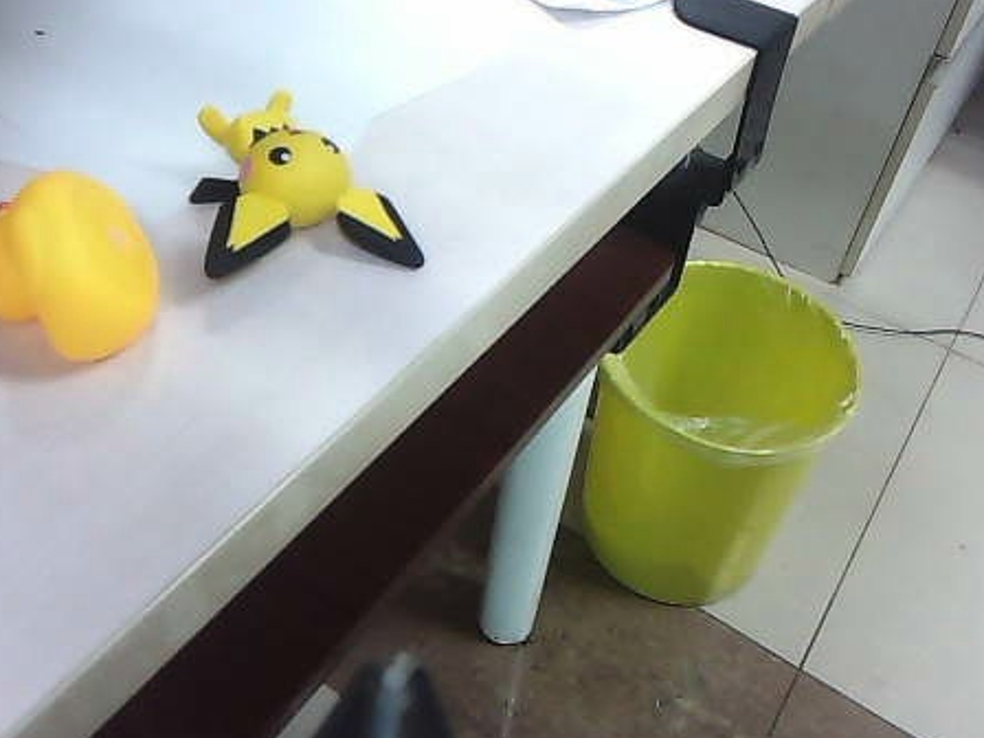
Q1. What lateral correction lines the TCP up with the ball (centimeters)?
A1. That's 9.6 cm left.

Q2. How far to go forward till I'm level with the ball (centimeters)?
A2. 14.7 cm along the approach axis.

